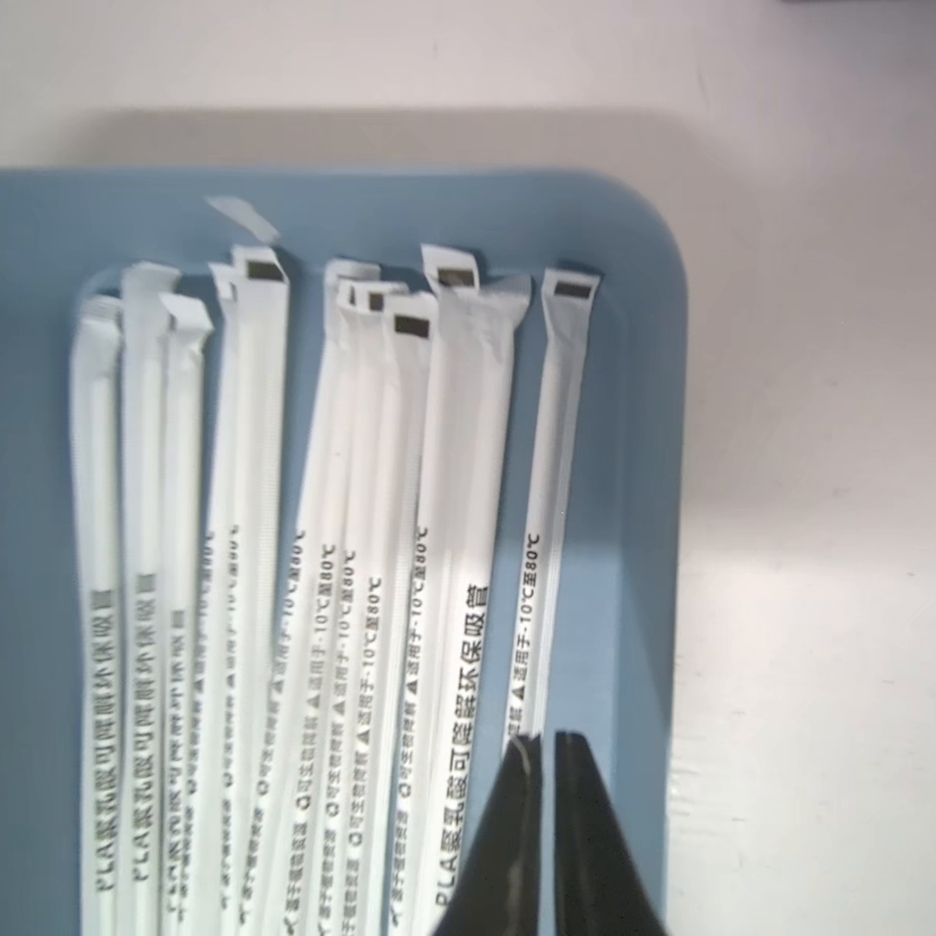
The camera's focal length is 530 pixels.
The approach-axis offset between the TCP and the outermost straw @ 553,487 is 0.067 m.
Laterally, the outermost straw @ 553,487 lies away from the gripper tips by 0.005 m to the right.
